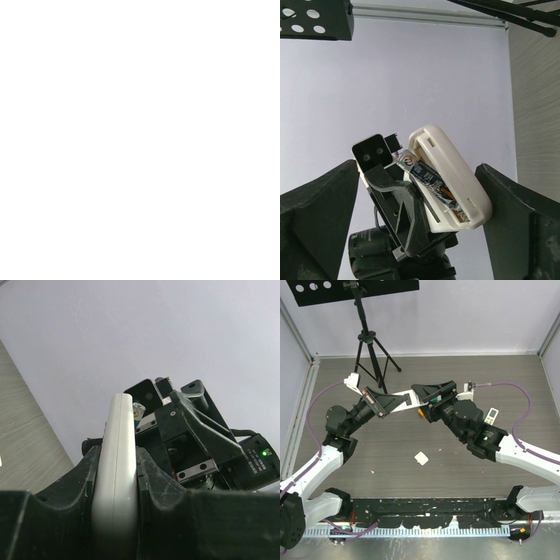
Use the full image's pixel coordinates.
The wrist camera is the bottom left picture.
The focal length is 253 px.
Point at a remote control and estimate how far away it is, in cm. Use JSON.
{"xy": [120, 426], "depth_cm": 14.1}
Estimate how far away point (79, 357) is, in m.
0.797
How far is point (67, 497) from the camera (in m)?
0.075
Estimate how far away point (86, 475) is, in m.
0.098
